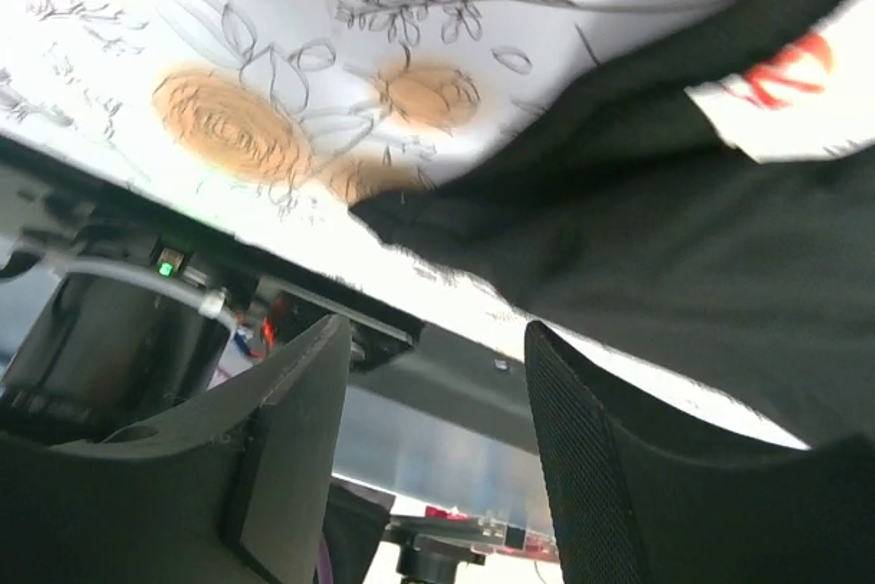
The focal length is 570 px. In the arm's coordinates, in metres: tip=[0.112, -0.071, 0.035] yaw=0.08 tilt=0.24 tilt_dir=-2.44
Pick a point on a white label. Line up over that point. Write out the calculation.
White label: pixel (808, 68)
Going straight down, the gripper lands at: (445, 268)
Gap right in the picture ≈ 0.056 m
Gap up in the picture ≈ 0.080 m
Picture right, in the arm's axes = (cos(yaw), sin(yaw)) = (cos(0.08), sin(0.08)) = (0.997, 0.080)
Picture up, in the arm's axes = (-sin(yaw), cos(yaw)) = (-0.080, 0.997)
Move = gap right × picture right + gap up × picture up = 0.056 × (0.997, 0.080) + 0.080 × (-0.080, 0.997) = (0.049, 0.084) m
New position = tip + move = (0.112, -0.071) + (0.049, 0.084) = (0.161, 0.013) m
Length of the move = √(0.049² + 0.084²) = 0.097 m
Already lined up (within 0.02 m)? 0.097 ≥ 0.02, so no
